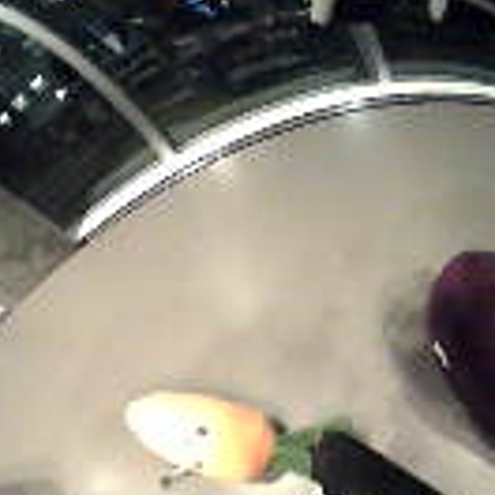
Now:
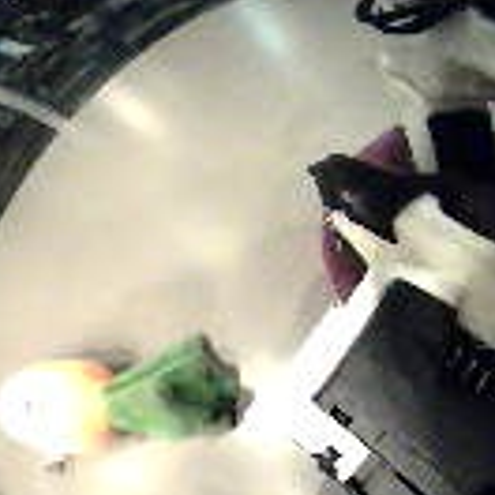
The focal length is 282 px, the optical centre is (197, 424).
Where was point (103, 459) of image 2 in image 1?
[221, 487]
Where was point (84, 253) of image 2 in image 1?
[233, 311]
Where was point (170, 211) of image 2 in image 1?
[327, 317]
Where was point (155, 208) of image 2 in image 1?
[313, 307]
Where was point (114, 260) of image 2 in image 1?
[267, 333]
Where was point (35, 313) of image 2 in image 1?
[160, 339]
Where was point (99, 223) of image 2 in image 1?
[253, 292]
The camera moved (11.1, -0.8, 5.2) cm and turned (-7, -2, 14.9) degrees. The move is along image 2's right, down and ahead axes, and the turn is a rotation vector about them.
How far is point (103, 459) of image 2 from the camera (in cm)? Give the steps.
In image 1: (221, 487)
Lens distortion: small
Without the rotation = (221, 487) rotated by (7, 2, -14.9) degrees = (241, 443)
Parallax in x = 241 - 103 = 138 px
Pixels from centre = 241 - 197 = 44 px
Depth = (focal length · move right - pixels from centre · move ahead) / parallax = (282 · 11.1 - 44 · 5.2) / 138 = (3130.2 - 228.8) / 138 = 2901.4 / 138 = 21.0 cm
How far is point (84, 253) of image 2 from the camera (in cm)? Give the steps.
In image 1: (233, 311)
Lens distortion: too large to triangulate
Estimated depth ≈ 21.7 cm
